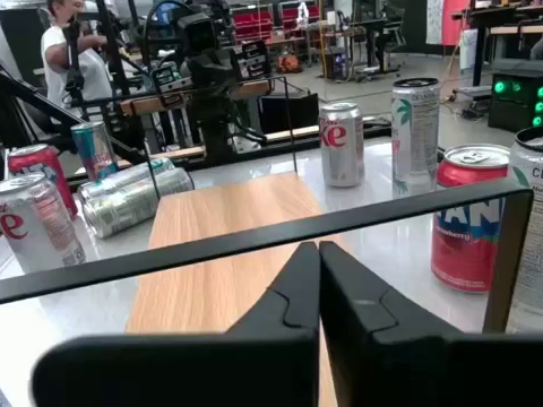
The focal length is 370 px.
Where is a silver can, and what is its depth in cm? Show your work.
Location: (342, 119)
Edges: (339, 102), (344, 185)
Size in pixels = √((344 − 339)² + (185 − 102)²) = 83 px
Physical size ≈ 12.5 cm
Distance = focal length × physical size ÷ size in pixels = 370 × 12.5 ÷ 83 = 55.7 cm
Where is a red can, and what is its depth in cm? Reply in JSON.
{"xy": [475, 163], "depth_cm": 33.6}
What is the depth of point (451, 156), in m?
0.360
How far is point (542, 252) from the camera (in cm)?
23.6
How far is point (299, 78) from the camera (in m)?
4.144
